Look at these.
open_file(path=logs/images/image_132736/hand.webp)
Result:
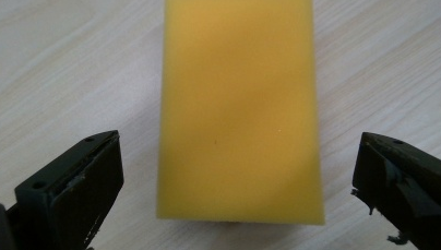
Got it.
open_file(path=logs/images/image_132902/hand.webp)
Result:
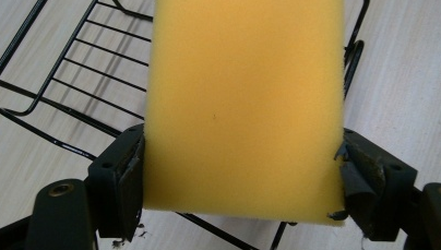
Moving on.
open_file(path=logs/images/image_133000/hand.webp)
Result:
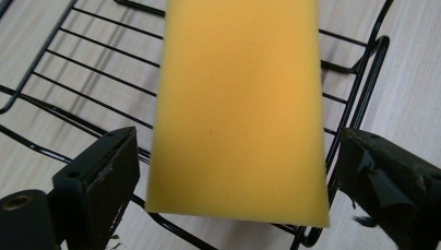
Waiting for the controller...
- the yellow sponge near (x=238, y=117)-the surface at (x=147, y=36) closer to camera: yellow sponge near (x=238, y=117)
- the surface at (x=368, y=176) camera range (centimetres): 7.6
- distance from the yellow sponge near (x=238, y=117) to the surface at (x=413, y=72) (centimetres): 13.4
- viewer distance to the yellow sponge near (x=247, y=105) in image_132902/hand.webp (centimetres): 8.3
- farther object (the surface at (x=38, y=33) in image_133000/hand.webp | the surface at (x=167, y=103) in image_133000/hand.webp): surface at (x=38, y=33) in image_133000/hand.webp
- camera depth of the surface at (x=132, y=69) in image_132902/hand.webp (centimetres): 20.8
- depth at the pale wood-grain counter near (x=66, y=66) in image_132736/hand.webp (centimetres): 14.7
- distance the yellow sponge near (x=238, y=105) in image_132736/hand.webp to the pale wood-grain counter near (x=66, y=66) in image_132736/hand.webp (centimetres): 11.7
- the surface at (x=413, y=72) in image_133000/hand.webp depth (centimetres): 15.5
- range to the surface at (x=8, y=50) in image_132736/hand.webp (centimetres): 15.1
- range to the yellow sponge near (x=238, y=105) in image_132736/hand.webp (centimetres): 10.2
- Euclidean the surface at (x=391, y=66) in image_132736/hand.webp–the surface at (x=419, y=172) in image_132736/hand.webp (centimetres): 9.1
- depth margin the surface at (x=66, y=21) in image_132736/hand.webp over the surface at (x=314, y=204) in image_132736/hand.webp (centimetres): 5.3
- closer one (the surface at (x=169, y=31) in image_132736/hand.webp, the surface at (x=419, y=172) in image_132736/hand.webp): surface at (x=419, y=172) in image_132736/hand.webp
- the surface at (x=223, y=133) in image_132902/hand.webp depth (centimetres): 8.2
